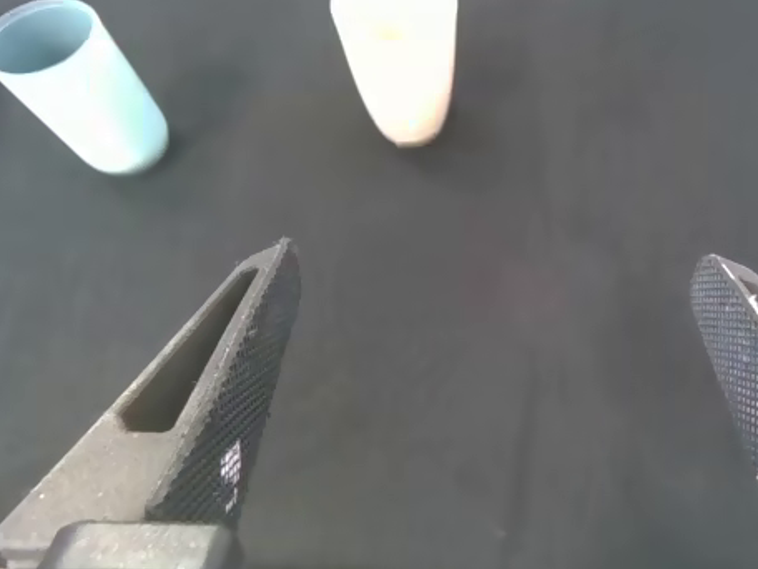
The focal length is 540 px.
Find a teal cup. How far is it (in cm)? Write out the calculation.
Position in the image: (78, 84)
Edges: (45, 122), (118, 49)
Span in the image = sqrt((118 - 45)**2 + (122 - 49)**2) = 103 px
True span ~ 6.7 cm
Depth = focal length * true span / span in the image = 540 * 6.7 / 103 = 35.1 cm
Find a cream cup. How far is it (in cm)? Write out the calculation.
Position in the image: (399, 60)
Edges: (349, 67), (454, 67)
Span in the image = 454 - 349 = 105 px
True span ~ 7.0 cm
Depth = focal length * true span / span in the image = 540 * 7.0 / 105 = 36.0 cm
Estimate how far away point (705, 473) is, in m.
0.30
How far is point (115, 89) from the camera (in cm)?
35.8
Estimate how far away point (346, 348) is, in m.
0.34
